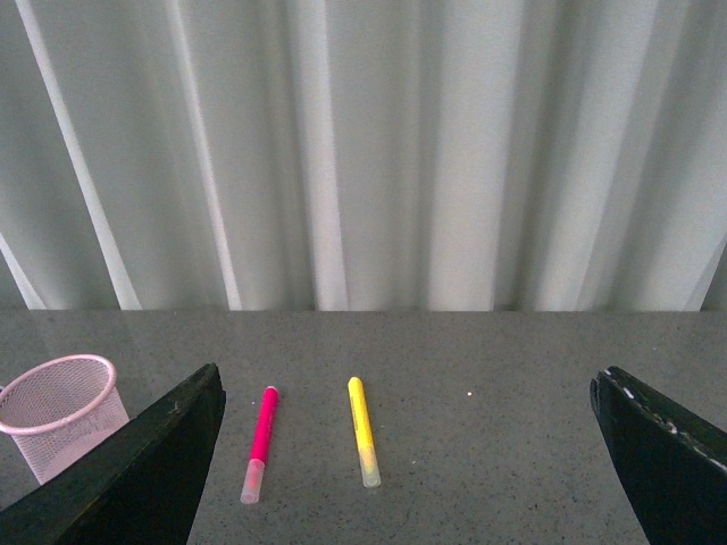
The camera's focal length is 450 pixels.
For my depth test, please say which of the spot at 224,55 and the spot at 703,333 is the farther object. The spot at 703,333
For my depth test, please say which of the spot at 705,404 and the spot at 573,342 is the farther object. The spot at 573,342
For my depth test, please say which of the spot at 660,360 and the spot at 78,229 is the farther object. The spot at 78,229
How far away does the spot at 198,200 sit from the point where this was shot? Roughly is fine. 633 millimetres
